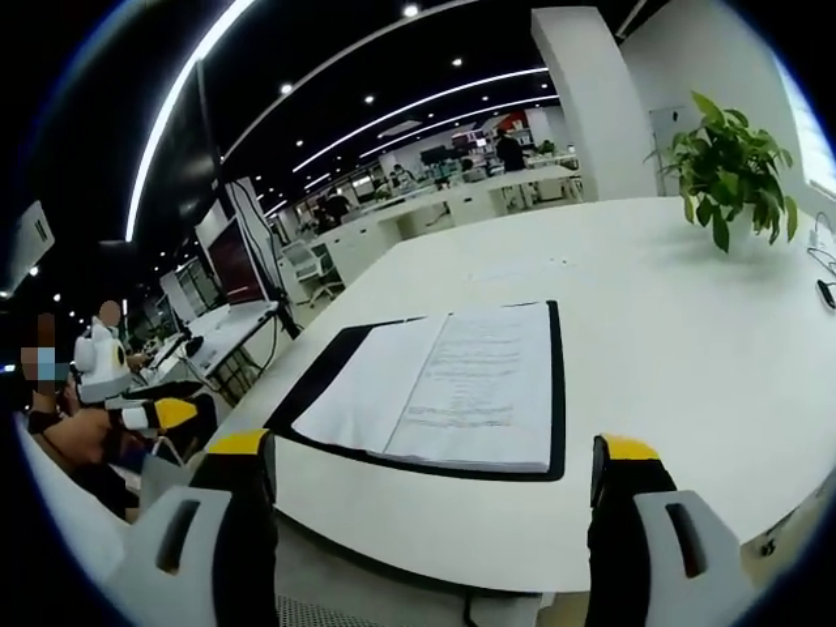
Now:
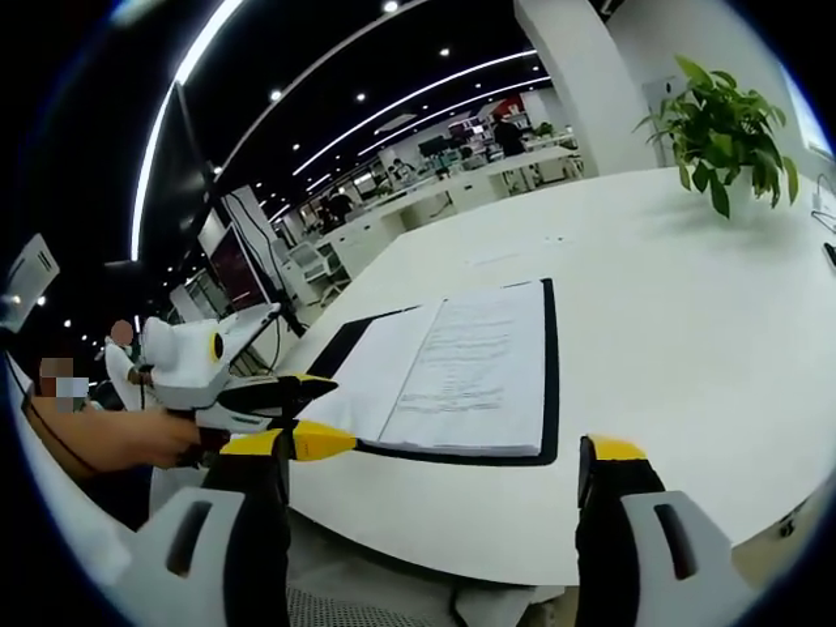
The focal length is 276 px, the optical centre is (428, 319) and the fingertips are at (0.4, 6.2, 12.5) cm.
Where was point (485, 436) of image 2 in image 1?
[495, 453]
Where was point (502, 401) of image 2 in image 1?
[512, 419]
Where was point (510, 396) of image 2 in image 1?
[519, 414]
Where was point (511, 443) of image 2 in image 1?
[520, 460]
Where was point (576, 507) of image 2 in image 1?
[589, 507]
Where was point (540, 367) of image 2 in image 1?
[547, 387]
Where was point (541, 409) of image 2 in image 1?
[549, 428]
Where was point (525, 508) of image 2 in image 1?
[534, 520]
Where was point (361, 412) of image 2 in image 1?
[364, 422]
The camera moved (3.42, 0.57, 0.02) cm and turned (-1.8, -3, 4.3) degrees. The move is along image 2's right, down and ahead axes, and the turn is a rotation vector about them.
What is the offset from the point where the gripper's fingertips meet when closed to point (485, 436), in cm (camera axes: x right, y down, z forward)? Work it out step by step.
Same point in image 1: (495, 453)
Lens distortion: too large to triangulate
Depth ≈ 24.5 cm
Right of the camera ≈ 5.5 cm
Down from the camera ≈ 11.3 cm
From the fingertips = (right, down, depth) - fingertips = (5.5, 11.3, 24.5) - (0.4, 6.2, 12.5) = (5.1, 5.1, 12.0) cm
Would closing now pinch that exact spot? no
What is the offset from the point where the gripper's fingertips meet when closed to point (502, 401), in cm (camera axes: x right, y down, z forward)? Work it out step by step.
Same point in image 1: (512, 419)
Lens distortion: too large to triangulate
Depth ≈ 27.1 cm
Right of the camera ≈ 7.6 cm
Down from the camera ≈ 8.5 cm
From the fingertips = (right, down, depth) - fingertips = (7.6, 8.5, 27.1) - (0.4, 6.2, 12.5) = (7.2, 2.3, 14.6) cm
Would closing now pinch that exact spot? no
